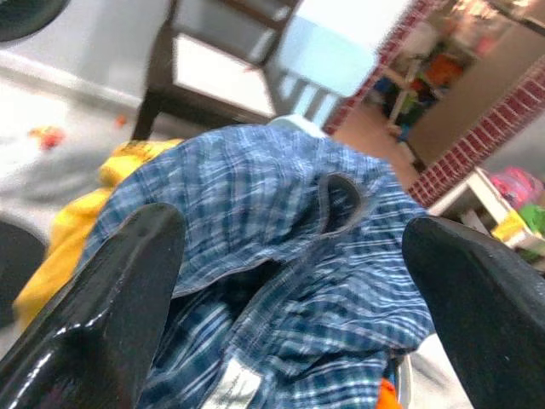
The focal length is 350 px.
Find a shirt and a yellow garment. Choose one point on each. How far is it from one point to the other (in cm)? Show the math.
Shirt: pixel (295, 302), depth ~ 27.2 cm
Yellow garment: pixel (74, 221), depth ~ 27.0 cm
Gap in the image plane ~ 18.3 cm
Depth gap = 27.2 - 27.0 = 0.2 cm
Total distance = sqrt(gap in the image plane**2 + depth gap**2) = sqrt(18.3**2 + 0.2**2) = 18.3 cm
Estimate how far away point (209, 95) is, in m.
0.850
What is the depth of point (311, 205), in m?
0.289
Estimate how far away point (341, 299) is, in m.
0.286
